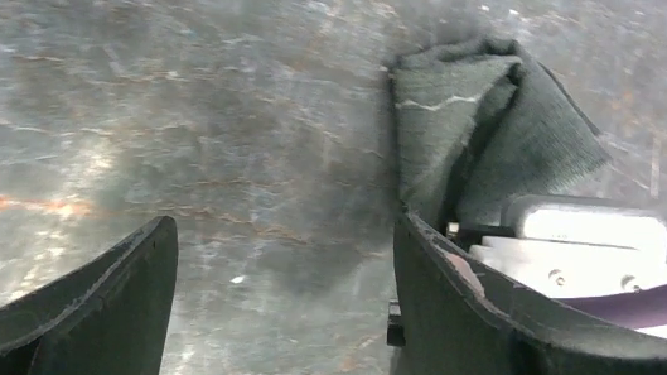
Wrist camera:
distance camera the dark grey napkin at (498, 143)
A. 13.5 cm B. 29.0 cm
B. 29.0 cm
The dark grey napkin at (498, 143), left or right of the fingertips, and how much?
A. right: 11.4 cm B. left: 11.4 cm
A. right: 11.4 cm
